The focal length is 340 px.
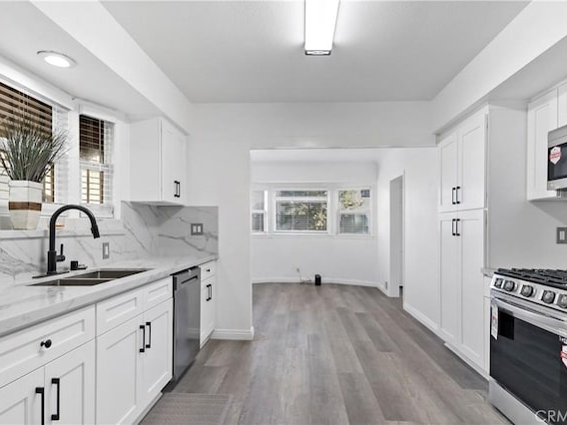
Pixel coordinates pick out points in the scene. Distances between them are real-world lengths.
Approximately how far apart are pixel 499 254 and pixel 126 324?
2.66 meters

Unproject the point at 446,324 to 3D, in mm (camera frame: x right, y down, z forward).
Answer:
(1634, 1124, 3362)

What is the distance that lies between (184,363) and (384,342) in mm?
2001

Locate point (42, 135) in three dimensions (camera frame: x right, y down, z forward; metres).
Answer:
(-1.57, -0.50, 2.25)

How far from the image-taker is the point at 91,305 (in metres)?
1.58

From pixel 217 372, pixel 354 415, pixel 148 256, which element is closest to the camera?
pixel 354 415

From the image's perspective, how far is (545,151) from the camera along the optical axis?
7.90 ft

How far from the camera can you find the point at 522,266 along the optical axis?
8.50ft

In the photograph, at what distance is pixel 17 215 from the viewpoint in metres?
1.97

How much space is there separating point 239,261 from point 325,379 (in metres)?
1.55

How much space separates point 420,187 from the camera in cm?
436

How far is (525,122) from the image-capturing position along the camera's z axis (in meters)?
2.61

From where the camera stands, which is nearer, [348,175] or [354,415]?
[354,415]

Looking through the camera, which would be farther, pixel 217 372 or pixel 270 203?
pixel 270 203

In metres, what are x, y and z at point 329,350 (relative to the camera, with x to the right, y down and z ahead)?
(0.45, 1.33, 3.27)

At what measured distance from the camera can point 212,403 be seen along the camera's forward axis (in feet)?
7.63

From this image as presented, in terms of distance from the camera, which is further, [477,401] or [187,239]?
[187,239]

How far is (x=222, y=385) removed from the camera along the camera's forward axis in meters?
2.59

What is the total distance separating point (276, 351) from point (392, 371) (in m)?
1.09

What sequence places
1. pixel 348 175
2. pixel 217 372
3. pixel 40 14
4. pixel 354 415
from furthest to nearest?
1. pixel 348 175
2. pixel 217 372
3. pixel 354 415
4. pixel 40 14

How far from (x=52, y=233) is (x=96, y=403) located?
104 centimetres

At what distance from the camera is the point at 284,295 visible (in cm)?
582

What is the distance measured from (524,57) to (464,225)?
144cm
